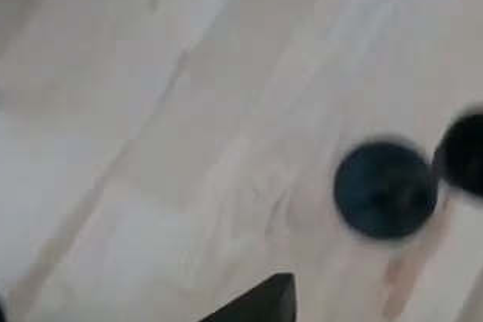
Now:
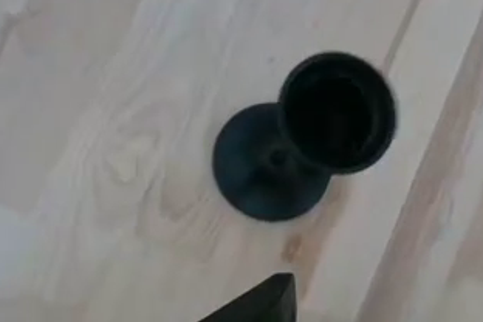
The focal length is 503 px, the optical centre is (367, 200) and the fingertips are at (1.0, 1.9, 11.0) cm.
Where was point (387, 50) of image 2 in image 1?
out of view
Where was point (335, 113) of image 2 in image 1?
[475, 153]
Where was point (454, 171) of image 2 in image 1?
out of view
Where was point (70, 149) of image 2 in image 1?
[218, 164]
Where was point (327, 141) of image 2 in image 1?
[466, 173]
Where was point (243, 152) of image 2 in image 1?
[365, 179]
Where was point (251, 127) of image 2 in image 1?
[373, 160]
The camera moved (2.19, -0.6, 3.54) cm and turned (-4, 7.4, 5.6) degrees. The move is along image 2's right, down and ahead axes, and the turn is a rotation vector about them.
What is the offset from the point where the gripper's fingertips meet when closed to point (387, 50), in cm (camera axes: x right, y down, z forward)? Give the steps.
Same point in image 1: out of view, so can't triangulate
Estimated depth: about 31.4 cm
Right of the camera = (x - centre x) * depth / focal length = (387 - 367) * 31.4 / 503 = 1.2 cm
Down from the camera = (y - centre y) * depth / focal length = (50 - 200) * 31.4 / 503 = -9.4 cm
Offset = (right, down, depth) - fingertips = (1.2, -9.4, 31.4) - (1.0, 1.9, 11.0) = (0.2, -11.3, 20.4) cm
Between the fingers? no
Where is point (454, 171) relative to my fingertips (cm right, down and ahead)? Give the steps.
Same point in image 1: out of view, so can't triangulate
Estimated depth: about 32.5 cm
Right of the camera = (x - centre x) * depth / focal length = (454 - 367) * 32.5 / 503 = 5.6 cm
Down from the camera = (y - centre y) * depth / focal length = (171 - 200) * 32.5 / 503 = -1.9 cm
Offset = (right, down, depth) - fingertips = (5.6, -1.9, 32.5) - (1.0, 1.9, 11.0) = (4.6, -3.8, 21.5) cm
Between the fingers? no
